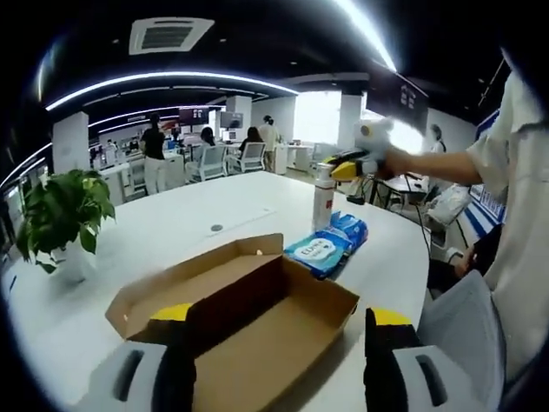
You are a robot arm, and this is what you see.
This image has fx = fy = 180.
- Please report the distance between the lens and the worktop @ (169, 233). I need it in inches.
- about 20.2 inches
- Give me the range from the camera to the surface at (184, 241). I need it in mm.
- about 480 millimetres
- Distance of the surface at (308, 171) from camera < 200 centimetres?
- no
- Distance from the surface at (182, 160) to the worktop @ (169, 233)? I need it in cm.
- about 256.4 centimetres
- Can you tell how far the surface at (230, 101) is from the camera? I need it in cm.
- about 525.8 centimetres
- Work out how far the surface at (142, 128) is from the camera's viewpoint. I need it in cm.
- about 446.1 centimetres
